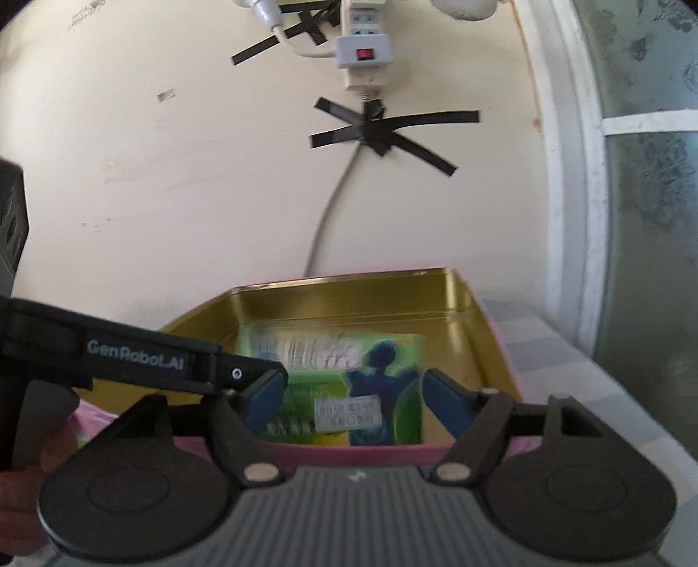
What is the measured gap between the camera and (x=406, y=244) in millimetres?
439

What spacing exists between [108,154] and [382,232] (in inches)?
18.90

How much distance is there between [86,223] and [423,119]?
590 millimetres

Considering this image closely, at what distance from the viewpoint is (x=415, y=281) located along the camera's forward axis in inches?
15.61

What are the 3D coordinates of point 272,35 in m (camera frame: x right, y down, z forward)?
(-0.122, -0.381, 0.332)

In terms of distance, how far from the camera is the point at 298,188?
0.414m

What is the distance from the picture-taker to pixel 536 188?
40.6 cm

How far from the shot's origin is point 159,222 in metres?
0.425

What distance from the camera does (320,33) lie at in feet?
1.093

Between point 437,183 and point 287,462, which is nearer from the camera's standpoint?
point 287,462

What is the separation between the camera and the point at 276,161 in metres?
0.400

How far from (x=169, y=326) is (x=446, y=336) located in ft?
0.999

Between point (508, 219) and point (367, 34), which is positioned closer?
point (367, 34)

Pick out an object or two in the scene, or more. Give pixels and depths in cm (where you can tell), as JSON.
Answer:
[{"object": "power strip", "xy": [364, 47], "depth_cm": 29.2}, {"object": "tin", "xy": [471, 331]}]

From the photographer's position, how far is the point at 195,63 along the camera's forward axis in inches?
13.40

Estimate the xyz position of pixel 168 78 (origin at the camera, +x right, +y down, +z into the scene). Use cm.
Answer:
(-29.3, -34.7, 34.5)

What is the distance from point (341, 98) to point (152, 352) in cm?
40.8

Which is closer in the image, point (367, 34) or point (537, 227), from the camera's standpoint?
point (367, 34)
